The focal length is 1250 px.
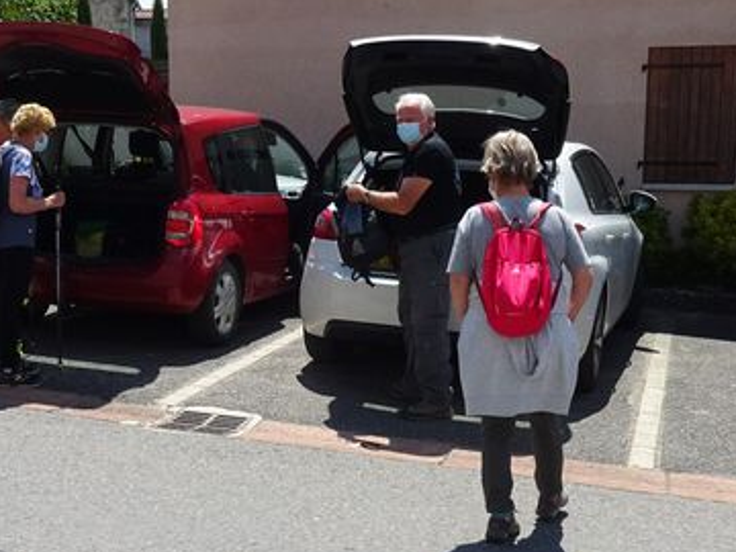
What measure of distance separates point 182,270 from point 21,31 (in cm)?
183

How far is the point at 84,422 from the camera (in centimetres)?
681

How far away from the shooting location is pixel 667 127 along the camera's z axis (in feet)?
40.0

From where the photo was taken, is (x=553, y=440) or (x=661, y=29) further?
(x=661, y=29)

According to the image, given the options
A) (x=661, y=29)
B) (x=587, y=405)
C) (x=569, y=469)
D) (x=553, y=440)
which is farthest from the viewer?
(x=661, y=29)

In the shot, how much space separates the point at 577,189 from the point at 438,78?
3.77ft

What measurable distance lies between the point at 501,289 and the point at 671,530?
135 centimetres

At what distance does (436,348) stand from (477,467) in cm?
97

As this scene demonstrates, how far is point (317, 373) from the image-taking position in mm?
8208

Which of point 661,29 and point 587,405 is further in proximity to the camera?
point 661,29

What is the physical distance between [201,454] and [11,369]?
1.87 meters

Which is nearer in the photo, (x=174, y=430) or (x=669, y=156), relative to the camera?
(x=174, y=430)

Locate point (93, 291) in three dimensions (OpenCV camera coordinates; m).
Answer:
(-1.87, 0.10, 8.41)

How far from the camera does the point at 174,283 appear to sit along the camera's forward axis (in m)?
8.23

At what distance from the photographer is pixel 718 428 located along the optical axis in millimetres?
7291

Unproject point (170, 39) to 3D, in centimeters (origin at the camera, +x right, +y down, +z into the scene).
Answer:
(-219, -261, 1384)

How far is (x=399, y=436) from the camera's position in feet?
22.4

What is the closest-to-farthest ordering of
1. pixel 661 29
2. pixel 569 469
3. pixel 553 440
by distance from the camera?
pixel 553 440
pixel 569 469
pixel 661 29

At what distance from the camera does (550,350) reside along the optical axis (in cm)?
515

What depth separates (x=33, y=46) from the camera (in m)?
7.91

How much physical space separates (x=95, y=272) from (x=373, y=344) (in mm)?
1946

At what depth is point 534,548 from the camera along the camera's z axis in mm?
5155

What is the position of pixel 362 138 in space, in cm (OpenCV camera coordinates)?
(-4, -90, 828)
